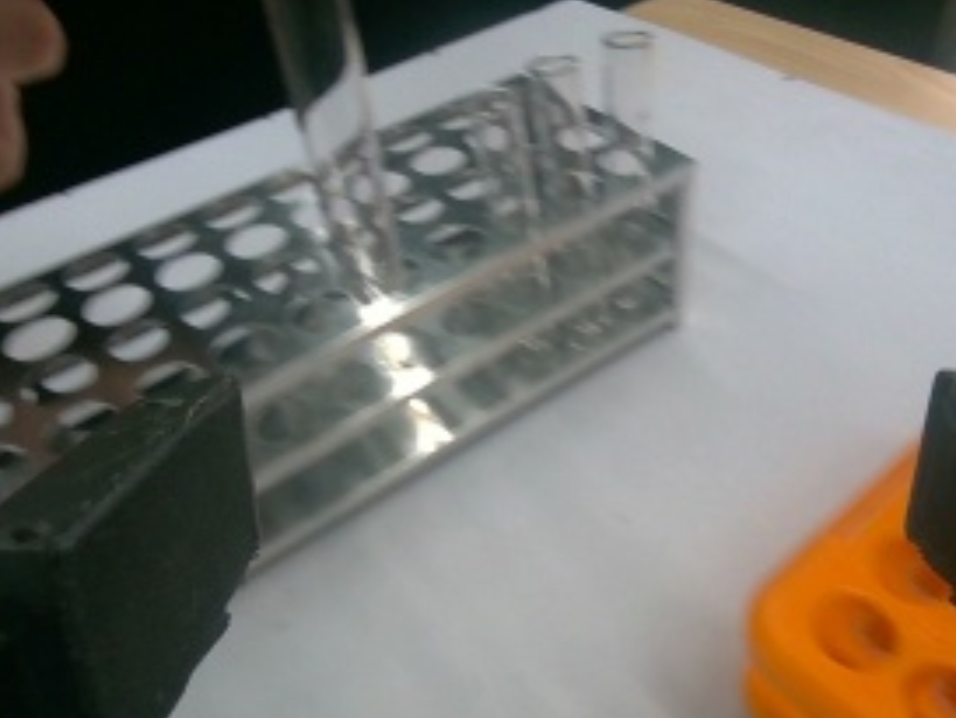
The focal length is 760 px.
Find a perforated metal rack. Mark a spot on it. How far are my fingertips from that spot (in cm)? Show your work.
Where the fingertips would meet: at (587, 474), depth ≈ 11.2 cm
Perforated metal rack: at (383, 376), depth ≈ 24.0 cm
Ahead = object depth - fingertip depth = 24.0 - 11.2 = 12.8 cm
Right of the fingertips ≈ -5.4 cm
Down from the fingertips ≈ -2.2 cm
Total distance = √(ahead² + right² + down²) = √(12.8² + (-5.4)² + (-2.2)²) = 14.1 cm
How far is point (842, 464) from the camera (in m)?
0.253
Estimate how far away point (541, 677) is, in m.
0.214
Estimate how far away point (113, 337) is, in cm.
21.9
